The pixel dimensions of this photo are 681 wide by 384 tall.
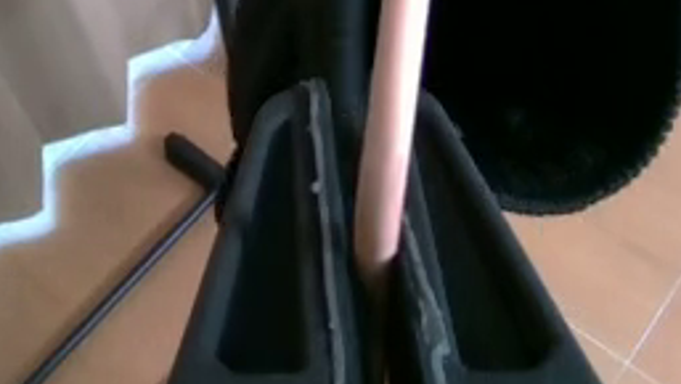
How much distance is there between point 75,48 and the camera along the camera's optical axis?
3.667 feet

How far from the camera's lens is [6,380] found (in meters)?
1.20

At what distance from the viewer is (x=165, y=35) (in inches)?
49.63

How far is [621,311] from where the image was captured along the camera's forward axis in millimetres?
1224

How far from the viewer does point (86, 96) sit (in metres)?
1.20

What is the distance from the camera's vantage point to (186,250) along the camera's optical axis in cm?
128.7

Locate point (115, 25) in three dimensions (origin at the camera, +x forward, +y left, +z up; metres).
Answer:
(1.156, 0.310, 0.229)

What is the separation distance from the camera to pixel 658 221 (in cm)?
128.6

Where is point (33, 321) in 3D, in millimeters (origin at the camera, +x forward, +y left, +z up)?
(1239, 450, -189)

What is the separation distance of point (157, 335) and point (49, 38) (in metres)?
0.45

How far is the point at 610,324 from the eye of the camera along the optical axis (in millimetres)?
1216

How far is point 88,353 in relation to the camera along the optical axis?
1218 mm

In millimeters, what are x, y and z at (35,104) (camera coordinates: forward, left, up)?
(1126, 409, 117)
